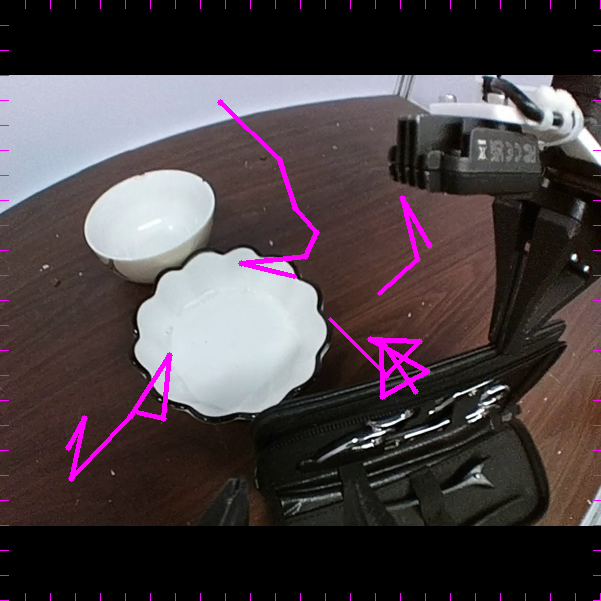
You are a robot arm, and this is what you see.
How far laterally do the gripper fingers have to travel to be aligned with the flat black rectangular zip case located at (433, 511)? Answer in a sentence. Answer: It's 9.9 cm to the right.
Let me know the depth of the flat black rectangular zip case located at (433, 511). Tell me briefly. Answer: Estimated at 19.8 cm.
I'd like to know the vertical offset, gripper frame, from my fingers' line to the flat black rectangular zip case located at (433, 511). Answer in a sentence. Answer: I'd say 11.8 cm down.
